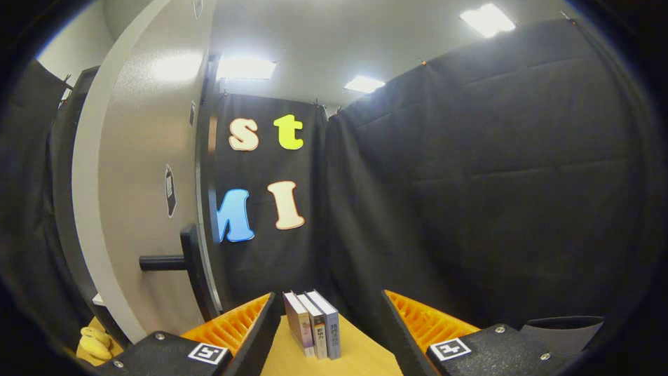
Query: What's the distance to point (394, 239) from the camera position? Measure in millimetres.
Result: 1002 millimetres
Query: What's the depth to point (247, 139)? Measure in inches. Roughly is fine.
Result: 51 inches
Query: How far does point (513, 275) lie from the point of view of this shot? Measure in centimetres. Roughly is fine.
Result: 50 centimetres
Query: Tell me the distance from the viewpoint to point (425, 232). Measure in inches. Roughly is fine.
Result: 33 inches
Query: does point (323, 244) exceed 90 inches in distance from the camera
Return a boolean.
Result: false
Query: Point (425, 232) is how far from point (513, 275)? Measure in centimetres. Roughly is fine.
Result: 41 centimetres
